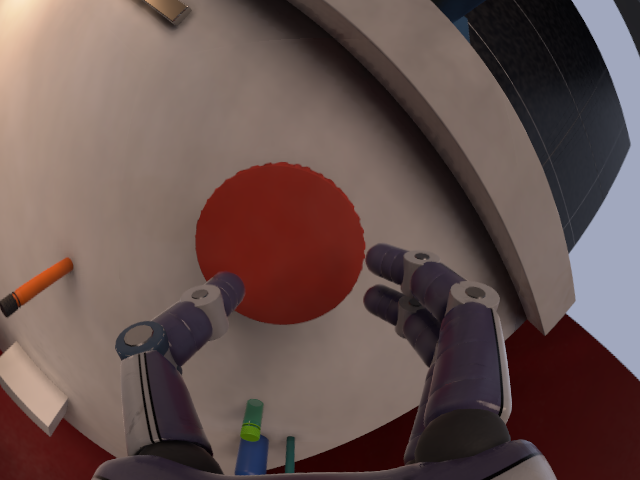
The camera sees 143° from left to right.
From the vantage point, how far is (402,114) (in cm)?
21.8

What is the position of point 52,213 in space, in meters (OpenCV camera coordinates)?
(-0.389, -0.039, 0.227)

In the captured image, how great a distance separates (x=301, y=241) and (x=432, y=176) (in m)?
0.158

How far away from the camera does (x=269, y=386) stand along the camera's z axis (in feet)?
1.071

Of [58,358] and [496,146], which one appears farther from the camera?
[58,358]

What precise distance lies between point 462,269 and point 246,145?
0.903 ft

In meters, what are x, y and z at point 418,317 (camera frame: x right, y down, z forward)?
(0.042, 0.033, 0.100)

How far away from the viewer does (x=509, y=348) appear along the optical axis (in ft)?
3.793

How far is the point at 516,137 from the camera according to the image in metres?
0.178

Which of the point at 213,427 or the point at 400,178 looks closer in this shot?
the point at 400,178

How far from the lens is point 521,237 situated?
21.1cm

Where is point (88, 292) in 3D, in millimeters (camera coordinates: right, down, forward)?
(-347, 79, 269)

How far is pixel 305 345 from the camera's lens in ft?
0.986

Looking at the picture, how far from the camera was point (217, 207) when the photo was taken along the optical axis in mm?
160

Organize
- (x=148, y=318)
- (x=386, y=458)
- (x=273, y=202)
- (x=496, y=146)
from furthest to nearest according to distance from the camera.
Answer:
(x=386, y=458) → (x=148, y=318) → (x=496, y=146) → (x=273, y=202)

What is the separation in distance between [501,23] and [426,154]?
1756 millimetres

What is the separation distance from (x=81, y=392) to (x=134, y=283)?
507mm

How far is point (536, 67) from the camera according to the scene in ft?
3.219

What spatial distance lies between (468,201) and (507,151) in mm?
77

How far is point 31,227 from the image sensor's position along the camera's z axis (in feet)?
0.752

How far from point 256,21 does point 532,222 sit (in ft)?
1.136

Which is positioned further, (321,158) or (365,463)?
(365,463)

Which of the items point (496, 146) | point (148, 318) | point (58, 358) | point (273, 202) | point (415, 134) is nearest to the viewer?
point (273, 202)
